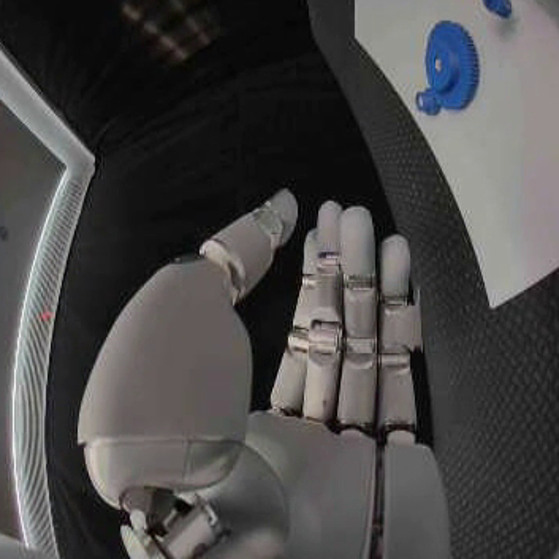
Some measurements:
**Depth to the spot at pixel 260,114, please. (in m)**
About 0.963 m from the camera.

**Let me know the depth of the spot at pixel 365,94. (in m)**
Roughly 0.327 m.

**between the spot at pixel 304,121 and the spot at pixel 448,399 which is further from camera**
The more distant is the spot at pixel 304,121.

**Tell me the distance from the viewpoint to the spot at pixel 117,244. (in m)**
It's about 0.999 m away.

**What distance is the spot at pixel 249,103 from the camera at in m?**
About 1.000 m from the camera.

**What depth would a depth sensor at the camera report for the spot at pixel 225,48 in m?**
Close to 0.943 m.

**Distance between the spot at pixel 365,94 and the spot at pixel 249,103 please
(in m)**
approx 0.877 m

